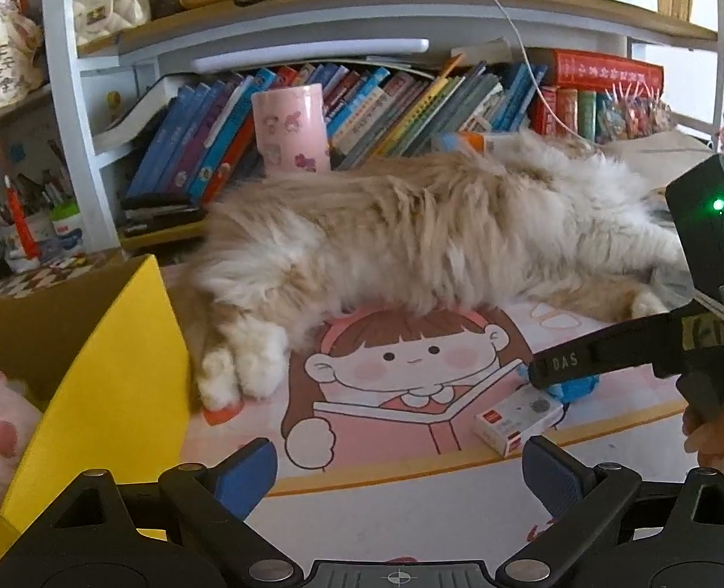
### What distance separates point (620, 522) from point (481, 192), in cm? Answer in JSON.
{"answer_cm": 34}

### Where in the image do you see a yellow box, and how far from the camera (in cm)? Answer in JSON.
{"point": [106, 366], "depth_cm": 20}

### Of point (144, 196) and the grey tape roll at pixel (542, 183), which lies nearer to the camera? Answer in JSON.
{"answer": null}

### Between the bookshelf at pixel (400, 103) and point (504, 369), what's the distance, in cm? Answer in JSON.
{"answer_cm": 40}

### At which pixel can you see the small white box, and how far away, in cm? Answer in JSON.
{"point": [517, 419], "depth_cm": 25}

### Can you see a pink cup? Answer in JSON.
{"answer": true}

